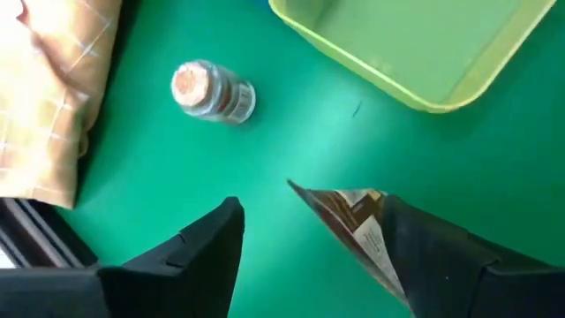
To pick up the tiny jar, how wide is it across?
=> Roughly 1.7 inches
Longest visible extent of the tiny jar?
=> Roughly 2.7 inches
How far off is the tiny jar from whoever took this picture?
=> Roughly 8.0 inches
